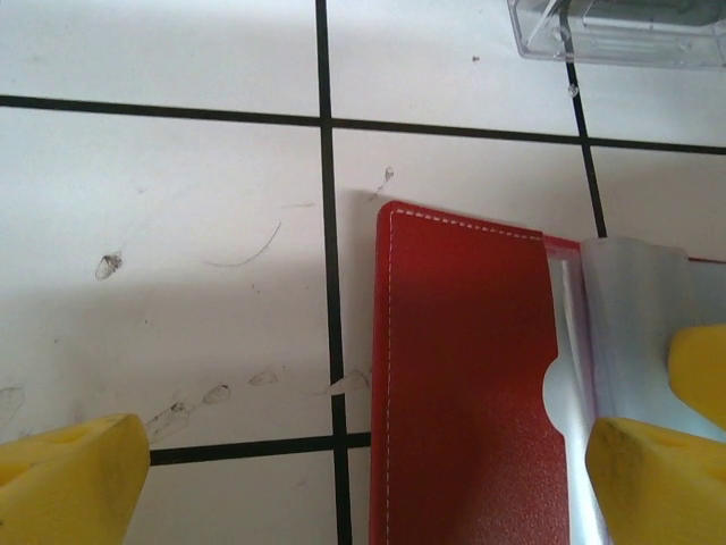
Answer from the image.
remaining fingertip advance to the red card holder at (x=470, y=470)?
About 17 mm.
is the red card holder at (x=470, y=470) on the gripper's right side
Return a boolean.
true
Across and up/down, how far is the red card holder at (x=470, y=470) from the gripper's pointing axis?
28 mm right, then 29 mm down.
